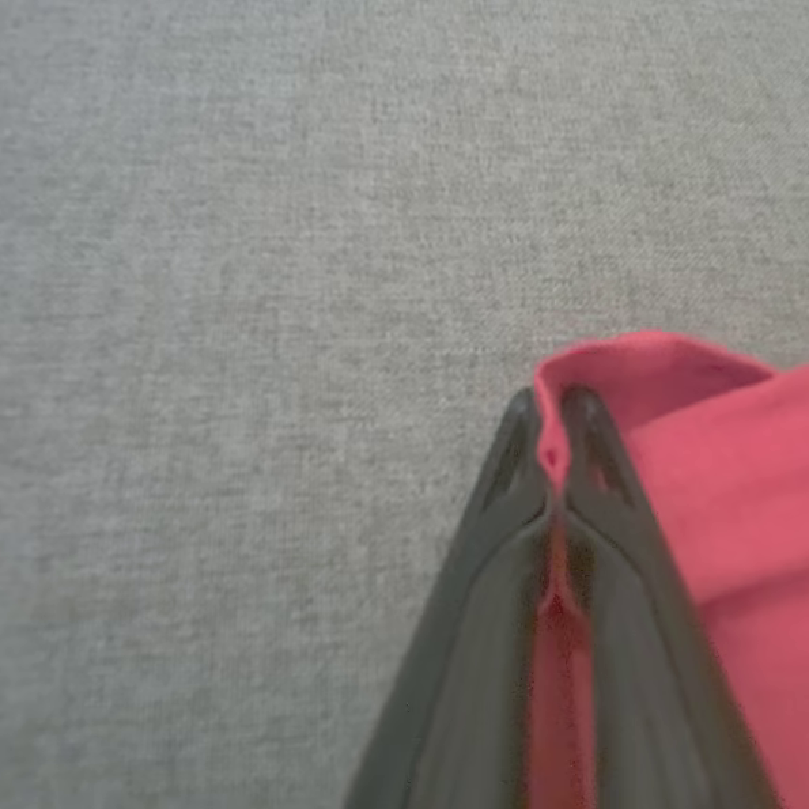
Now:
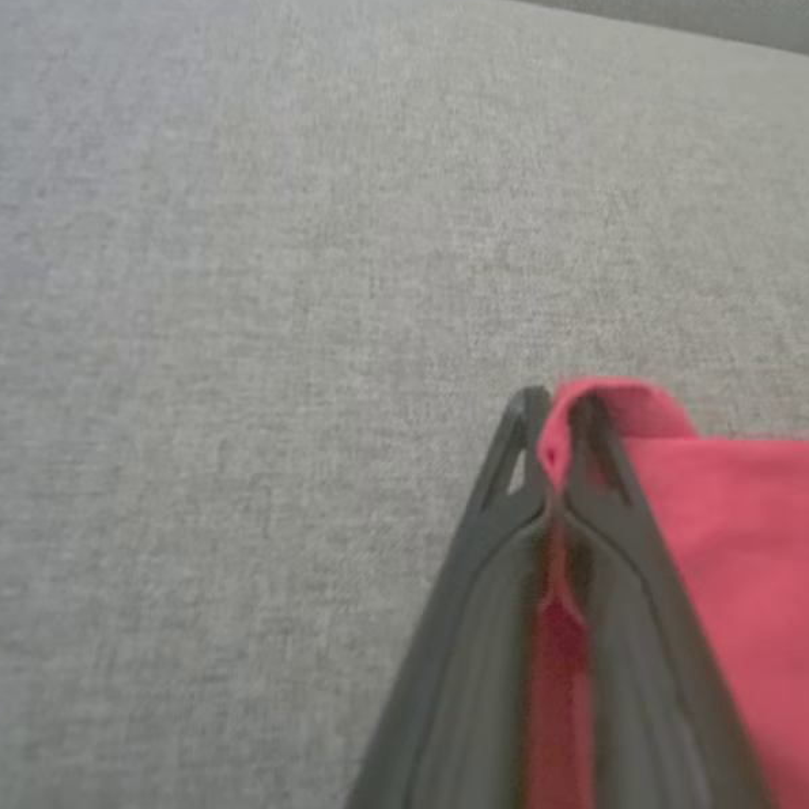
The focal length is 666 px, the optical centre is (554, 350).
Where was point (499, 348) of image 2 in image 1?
[516, 176]
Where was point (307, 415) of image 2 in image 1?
[316, 241]
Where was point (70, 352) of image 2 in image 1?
[63, 183]
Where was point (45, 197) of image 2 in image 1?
[25, 31]
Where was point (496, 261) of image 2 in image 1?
[509, 89]
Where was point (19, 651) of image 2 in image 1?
[35, 469]
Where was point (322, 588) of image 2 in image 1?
[341, 407]
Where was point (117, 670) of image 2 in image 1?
[136, 486]
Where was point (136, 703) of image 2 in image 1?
[157, 516]
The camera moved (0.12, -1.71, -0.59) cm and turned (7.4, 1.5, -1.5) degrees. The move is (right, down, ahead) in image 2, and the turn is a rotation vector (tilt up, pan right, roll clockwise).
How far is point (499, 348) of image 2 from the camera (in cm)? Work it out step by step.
Same point in image 1: (516, 176)
Lens distortion: small
Without the rotation = (516, 176) rotated by (-7.4, -1.5, 1.5) degrees = (503, 264)
Parallax in y = 264 - 348 = -84 px
Pixels from centre = 264 - 350 = -86 px
Depth = (focal length · move down - pixels from centre · move ahead) / parallax = (666 · (-1.71) - (-86) · (-0.59)) / (-84) = (-1138.86 - 50.74) / (-84) = -1189.6 / (-84) = 14.2 cm
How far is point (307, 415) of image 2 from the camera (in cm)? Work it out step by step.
Same point in image 1: (316, 241)
Lens distortion: small
Without the rotation = (316, 241) rotated by (-7.4, -1.5, 1.5) degrees = (301, 321)
Parallax in y = 321 - 415 = -94 px
Pixels from centre = 321 - 350 = -29 px
Depth = (focal length · move down - pixels from centre · move ahead) / parallax = (666 · (-1.71) - (-29) · (-0.59)) / (-94) = (-1138.86 - 17.11) / (-94) = -1155.97 / (-94) = 12.3 cm
